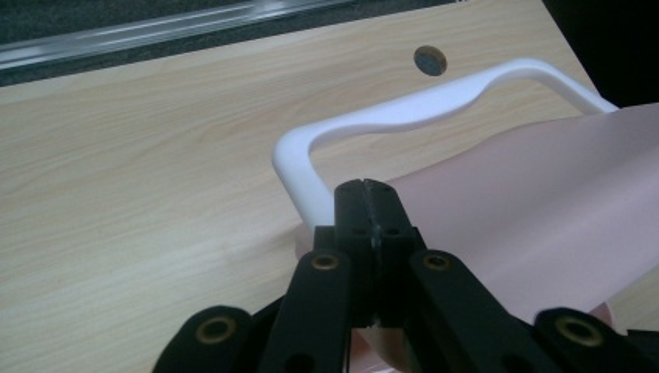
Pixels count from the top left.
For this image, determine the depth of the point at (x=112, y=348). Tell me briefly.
Somewhere near 30.2 cm.
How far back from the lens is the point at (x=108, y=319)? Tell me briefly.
Around 30.8 cm.
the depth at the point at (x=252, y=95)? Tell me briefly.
Somewhere near 39.7 cm.
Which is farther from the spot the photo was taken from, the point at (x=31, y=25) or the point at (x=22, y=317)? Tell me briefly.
Probably the point at (x=31, y=25).
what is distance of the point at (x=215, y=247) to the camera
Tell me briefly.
The point at (x=215, y=247) sits about 34.3 cm away.
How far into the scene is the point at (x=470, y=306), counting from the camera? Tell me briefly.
Somewhere near 6.0 cm.
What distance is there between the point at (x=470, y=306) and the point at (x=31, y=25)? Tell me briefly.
Roughly 144.4 cm.
